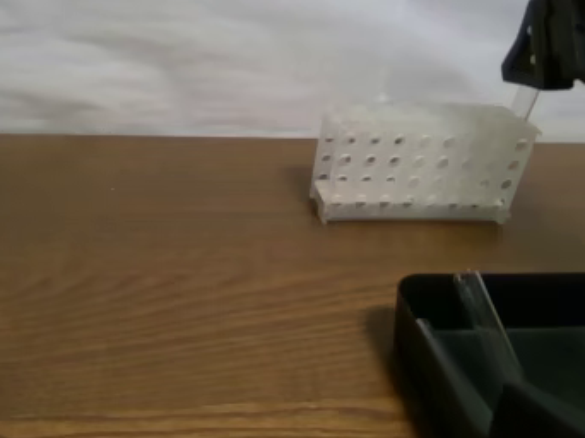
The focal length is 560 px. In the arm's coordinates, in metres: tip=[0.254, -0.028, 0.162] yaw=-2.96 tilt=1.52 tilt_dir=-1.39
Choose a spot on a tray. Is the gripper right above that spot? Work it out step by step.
Tray: pixel (445, 363)
Spot straight below the gripper: below the image
Gap right in the image: about 0.126 m
Gap up in the image: about 0.155 m
Image right, in the arm's axes = (cos(yaw), sin(yaw)) = (cos(-2.96), sin(-2.96)) = (-0.984, -0.181)
Image up, in the arm's axes = (-sin(yaw), cos(yaw)) = (0.181, -0.984)
Move = gap right * image right + gap up * image up = 0.126 * (-0.984, -0.181) + 0.155 * (0.181, -0.984) = (-0.096, -0.175) m
Target = tip + move = (0.254, -0.028) + (-0.096, -0.175) = (0.158, -0.203) m
Distance to move = sqrt((-0.096)^2 + (-0.175)^2) = 0.200 m
Lined up (within 0.02 m)? 0.200 >= 0.02, so no
